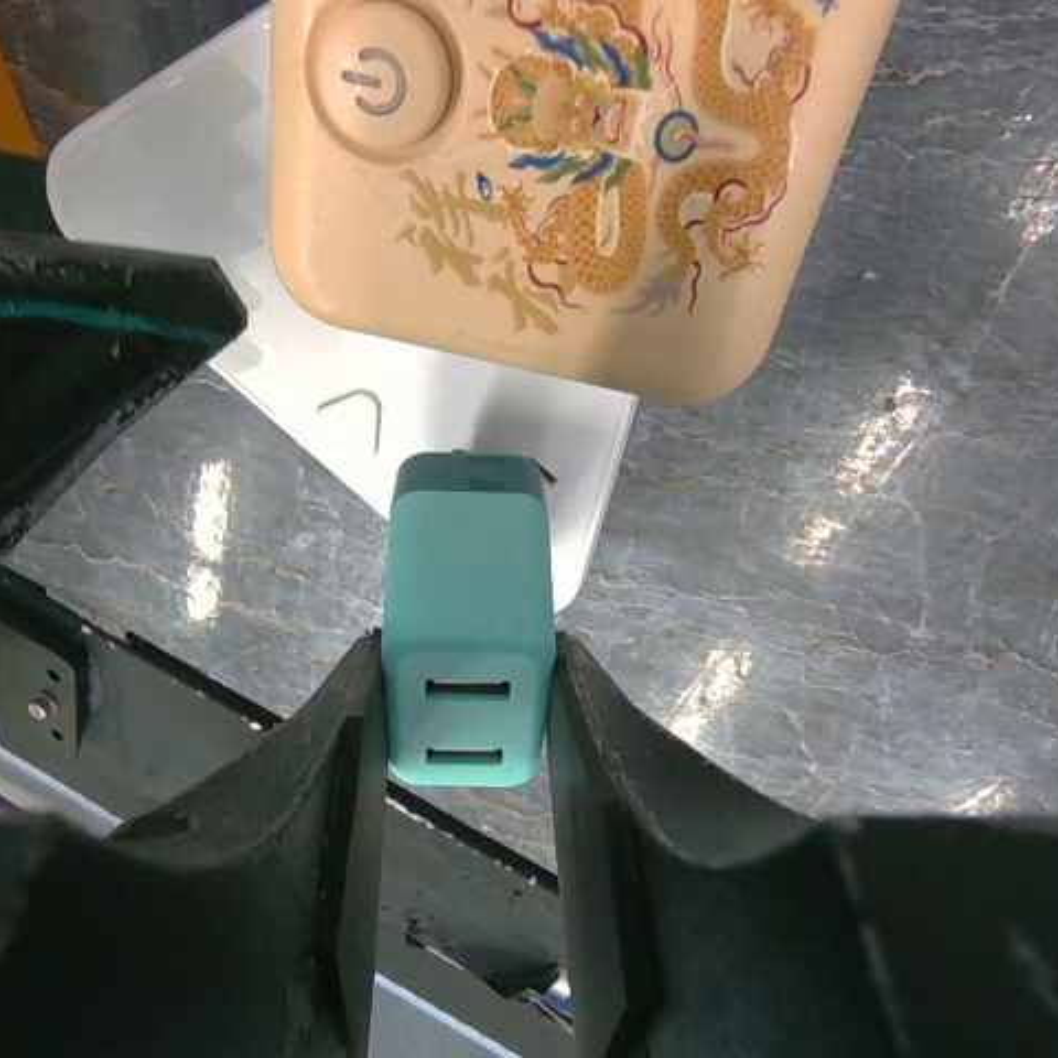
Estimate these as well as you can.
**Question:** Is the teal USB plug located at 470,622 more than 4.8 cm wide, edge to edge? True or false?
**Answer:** False

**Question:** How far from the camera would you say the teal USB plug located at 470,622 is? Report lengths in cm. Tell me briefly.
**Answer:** Somewhere near 12.7 cm.

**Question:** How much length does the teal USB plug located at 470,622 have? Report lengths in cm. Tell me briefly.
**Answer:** About 5.6 cm.

